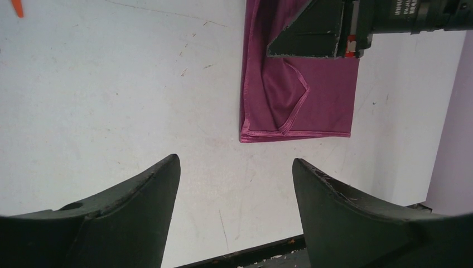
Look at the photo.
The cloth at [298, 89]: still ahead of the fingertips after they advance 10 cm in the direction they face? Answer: yes
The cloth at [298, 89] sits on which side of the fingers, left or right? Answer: right
